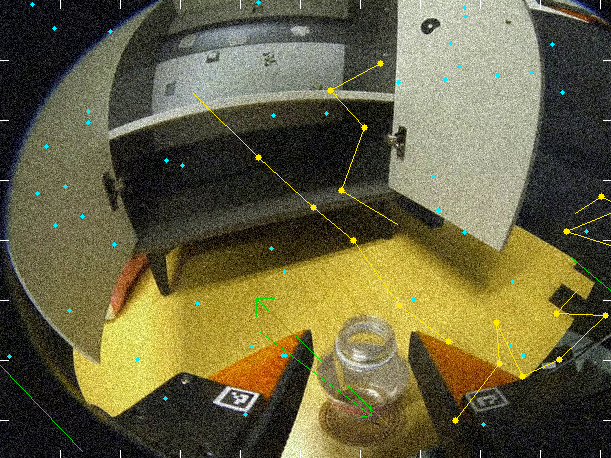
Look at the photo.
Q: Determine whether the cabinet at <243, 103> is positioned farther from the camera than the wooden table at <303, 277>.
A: nope
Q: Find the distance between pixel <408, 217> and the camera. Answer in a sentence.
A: That's 0.485 metres.
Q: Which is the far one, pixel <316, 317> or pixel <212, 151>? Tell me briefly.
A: Pixel <212, 151>.
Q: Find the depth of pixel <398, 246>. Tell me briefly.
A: Looks like 0.403 metres.
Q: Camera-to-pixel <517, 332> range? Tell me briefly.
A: About 0.196 metres from the camera.
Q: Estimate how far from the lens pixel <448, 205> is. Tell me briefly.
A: Roughly 0.254 metres from the viewpoint.
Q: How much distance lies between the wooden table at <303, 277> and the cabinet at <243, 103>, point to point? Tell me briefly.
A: Estimated: 0.294 metres.
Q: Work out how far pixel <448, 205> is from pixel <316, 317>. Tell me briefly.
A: Best guess: 0.233 metres.
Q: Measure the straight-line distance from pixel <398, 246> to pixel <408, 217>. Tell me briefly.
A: Best guess: 0.117 metres.
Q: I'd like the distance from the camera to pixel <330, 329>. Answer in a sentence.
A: The camera is 0.275 metres from pixel <330, 329>.
